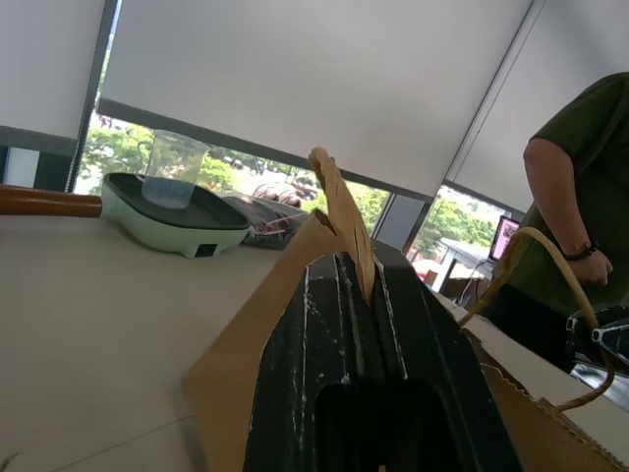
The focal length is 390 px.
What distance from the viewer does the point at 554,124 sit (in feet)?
3.113

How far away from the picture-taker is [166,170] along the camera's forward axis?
0.532 meters

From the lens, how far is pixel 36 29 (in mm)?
550

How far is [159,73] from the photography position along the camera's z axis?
0.713m

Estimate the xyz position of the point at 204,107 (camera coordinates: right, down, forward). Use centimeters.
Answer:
(-22.4, -26.1, 80.1)

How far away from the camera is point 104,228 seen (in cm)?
47.9

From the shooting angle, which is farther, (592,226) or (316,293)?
(592,226)

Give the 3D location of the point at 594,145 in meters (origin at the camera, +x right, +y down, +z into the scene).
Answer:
(0.663, -0.211, 0.911)

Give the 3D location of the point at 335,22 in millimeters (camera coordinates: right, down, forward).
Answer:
(52, -502, 917)

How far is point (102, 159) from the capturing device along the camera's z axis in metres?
0.748

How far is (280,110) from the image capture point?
92.8cm

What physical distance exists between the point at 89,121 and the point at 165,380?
55.2 centimetres

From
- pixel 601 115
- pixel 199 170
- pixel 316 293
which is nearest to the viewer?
pixel 316 293

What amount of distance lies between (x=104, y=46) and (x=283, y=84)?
0.389m

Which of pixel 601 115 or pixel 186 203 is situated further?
pixel 601 115

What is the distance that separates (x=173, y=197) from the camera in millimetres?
552

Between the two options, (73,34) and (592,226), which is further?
(592,226)

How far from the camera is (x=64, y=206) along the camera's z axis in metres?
0.450

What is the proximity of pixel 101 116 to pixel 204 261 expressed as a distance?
0.380 m

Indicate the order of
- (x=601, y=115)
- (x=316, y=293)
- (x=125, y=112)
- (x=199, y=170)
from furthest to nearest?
(x=601, y=115), (x=125, y=112), (x=199, y=170), (x=316, y=293)

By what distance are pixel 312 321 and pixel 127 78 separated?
0.756m

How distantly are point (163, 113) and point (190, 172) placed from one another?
27.2 centimetres

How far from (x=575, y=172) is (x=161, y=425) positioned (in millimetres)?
1038
